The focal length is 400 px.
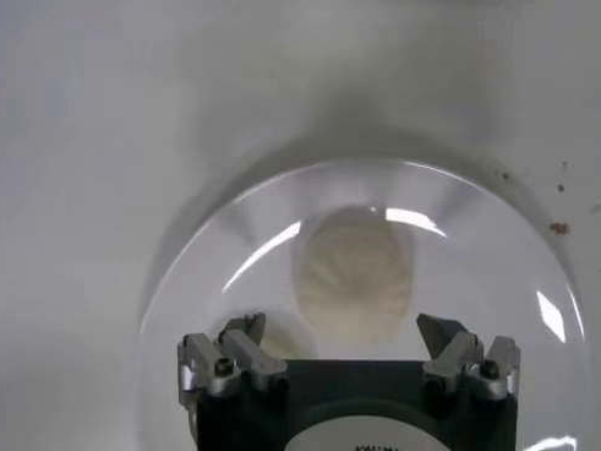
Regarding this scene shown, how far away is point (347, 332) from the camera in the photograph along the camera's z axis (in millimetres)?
289

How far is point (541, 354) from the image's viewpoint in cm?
28.5

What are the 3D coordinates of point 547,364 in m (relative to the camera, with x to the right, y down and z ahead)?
(0.184, 0.103, 0.285)

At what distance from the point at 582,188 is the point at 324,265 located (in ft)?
0.647

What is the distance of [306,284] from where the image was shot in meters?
0.284

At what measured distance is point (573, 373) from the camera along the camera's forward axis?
0.931ft

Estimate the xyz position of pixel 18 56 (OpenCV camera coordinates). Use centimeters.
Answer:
(-19.0, -11.4, 28.2)

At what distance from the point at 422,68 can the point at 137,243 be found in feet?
0.773

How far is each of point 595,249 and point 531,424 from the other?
141 millimetres

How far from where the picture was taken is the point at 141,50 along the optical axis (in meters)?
0.279

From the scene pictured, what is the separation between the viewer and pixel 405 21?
27.3 centimetres

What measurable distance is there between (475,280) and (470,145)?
97 mm

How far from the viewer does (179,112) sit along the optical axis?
0.282 meters

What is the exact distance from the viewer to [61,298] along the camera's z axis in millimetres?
294

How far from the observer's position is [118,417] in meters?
0.301

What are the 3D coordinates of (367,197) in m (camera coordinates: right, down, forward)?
(0.046, -0.019, 0.268)

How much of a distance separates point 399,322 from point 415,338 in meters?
0.017

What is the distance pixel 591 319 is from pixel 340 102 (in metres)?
0.249
